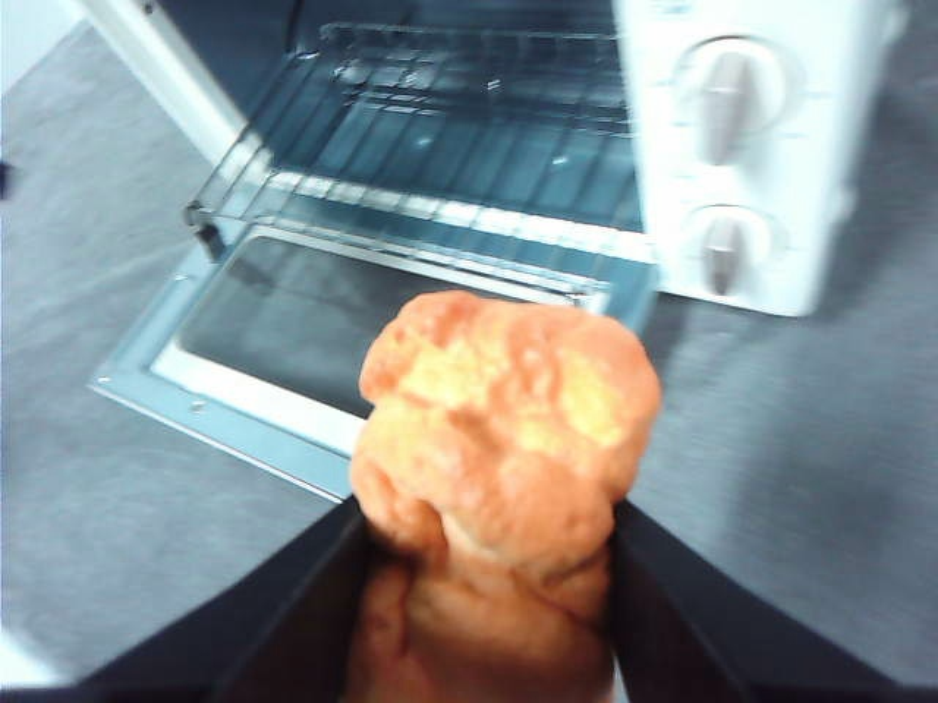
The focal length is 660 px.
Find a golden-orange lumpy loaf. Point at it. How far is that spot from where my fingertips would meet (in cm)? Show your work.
Where the fingertips would meet: at (485, 507), depth ≈ 12.3 cm
Golden-orange lumpy loaf: at (503, 443), depth ≈ 9.4 cm
Ahead = object depth - fingertip depth = 9.4 - 12.3 = -2.9 cm
Right of the fingertips ≈ 0.2 cm
Down from the fingertips ≈ -1.6 cm
Total distance = sqrt(ahead^2 + right^2 + down^2) = sqrt((-2.9)^2 + 0.2^2 + (-1.6)^2) = 3.3 cm
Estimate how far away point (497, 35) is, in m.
0.440
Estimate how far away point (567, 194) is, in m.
0.401
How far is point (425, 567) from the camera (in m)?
0.095
